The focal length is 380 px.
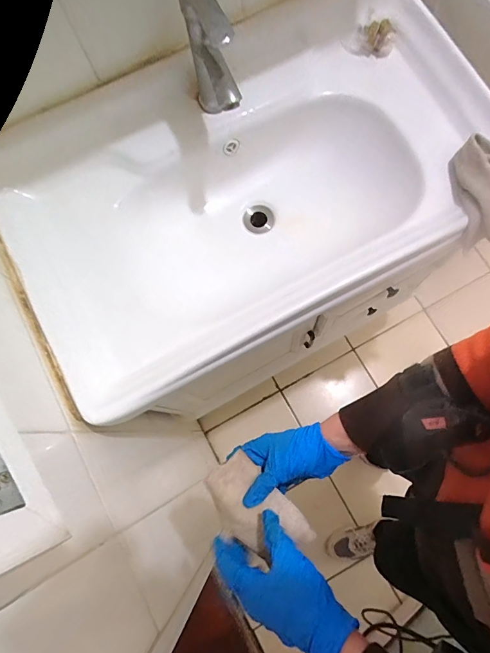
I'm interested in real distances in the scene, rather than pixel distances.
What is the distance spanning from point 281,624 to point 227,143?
2.359 feet

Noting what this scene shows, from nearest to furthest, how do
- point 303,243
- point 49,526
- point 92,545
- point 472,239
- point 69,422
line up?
point 49,526, point 92,545, point 69,422, point 472,239, point 303,243

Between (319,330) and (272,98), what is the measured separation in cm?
45.5

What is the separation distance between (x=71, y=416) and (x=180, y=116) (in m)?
0.526

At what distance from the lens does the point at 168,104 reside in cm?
67.6

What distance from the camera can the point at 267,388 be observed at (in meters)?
1.381

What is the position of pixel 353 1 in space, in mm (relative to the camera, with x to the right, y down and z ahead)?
(184, -539, 666)

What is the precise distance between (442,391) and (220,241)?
1.851 ft

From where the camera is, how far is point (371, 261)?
0.584 m

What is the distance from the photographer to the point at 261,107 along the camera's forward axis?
0.681 metres

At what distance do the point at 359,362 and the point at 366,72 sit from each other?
2.984 ft

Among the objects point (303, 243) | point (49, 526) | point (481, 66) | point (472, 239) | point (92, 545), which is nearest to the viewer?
point (49, 526)

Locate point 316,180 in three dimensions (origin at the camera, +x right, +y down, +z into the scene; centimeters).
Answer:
(14.1, -27.8, 74.4)

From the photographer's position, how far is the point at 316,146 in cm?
71.3

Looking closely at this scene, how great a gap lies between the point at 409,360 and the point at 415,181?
2.879 feet

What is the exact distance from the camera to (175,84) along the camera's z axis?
66.8 cm

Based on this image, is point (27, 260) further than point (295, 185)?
No

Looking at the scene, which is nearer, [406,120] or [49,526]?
[49,526]

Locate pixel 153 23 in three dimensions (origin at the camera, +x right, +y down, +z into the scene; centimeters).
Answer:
(-13.2, -44.5, 61.0)

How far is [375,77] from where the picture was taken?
2.335 ft

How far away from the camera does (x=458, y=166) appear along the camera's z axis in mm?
626

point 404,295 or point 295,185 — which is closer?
point 295,185

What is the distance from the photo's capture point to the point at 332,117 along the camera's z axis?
682 millimetres
